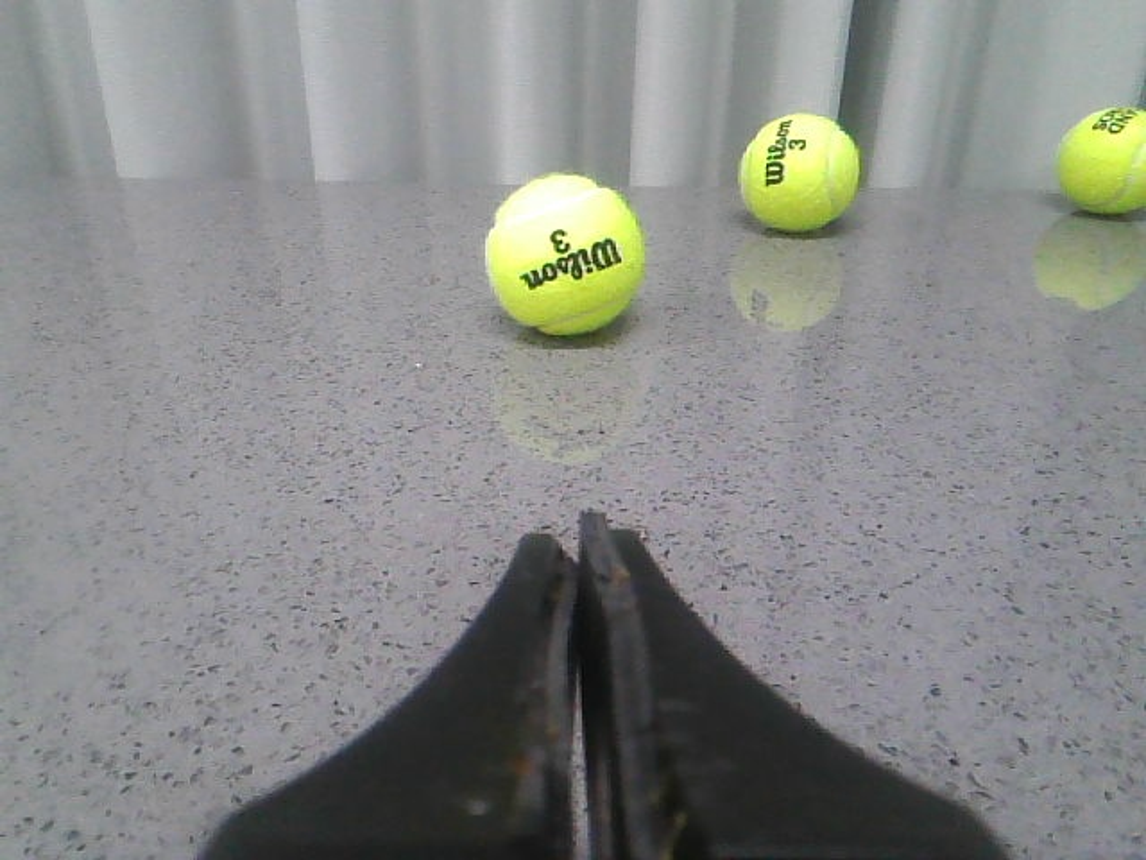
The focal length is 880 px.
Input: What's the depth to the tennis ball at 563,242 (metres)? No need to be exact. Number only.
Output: 0.35
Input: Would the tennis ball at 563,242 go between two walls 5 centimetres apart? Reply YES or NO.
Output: NO
